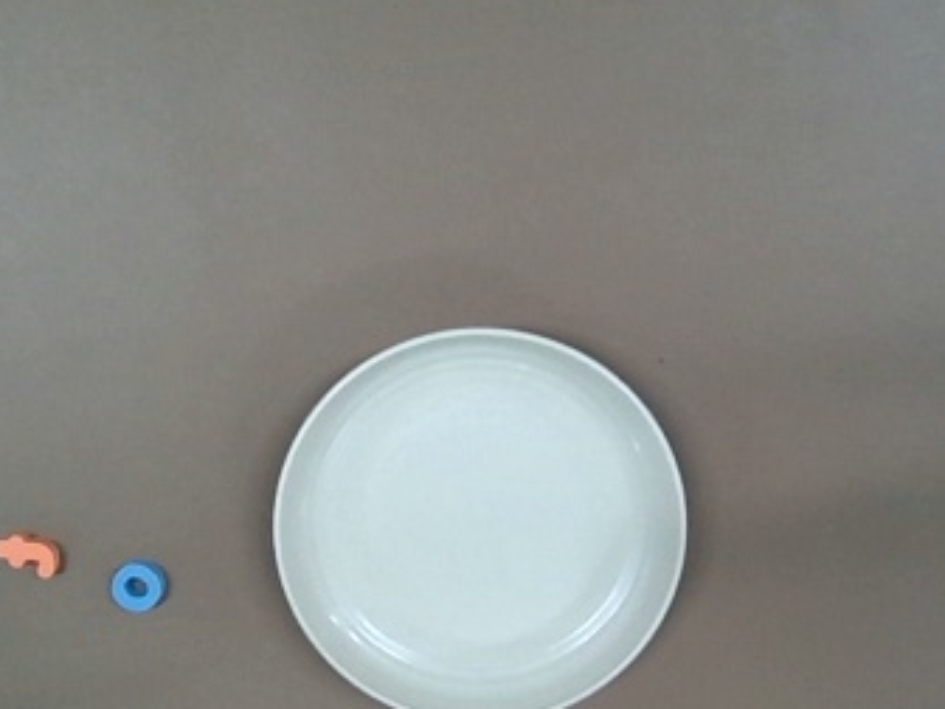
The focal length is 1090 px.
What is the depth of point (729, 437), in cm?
53.9
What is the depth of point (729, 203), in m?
0.515
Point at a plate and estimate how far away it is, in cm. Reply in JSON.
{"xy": [479, 490], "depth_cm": 54.0}
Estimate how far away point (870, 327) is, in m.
0.529
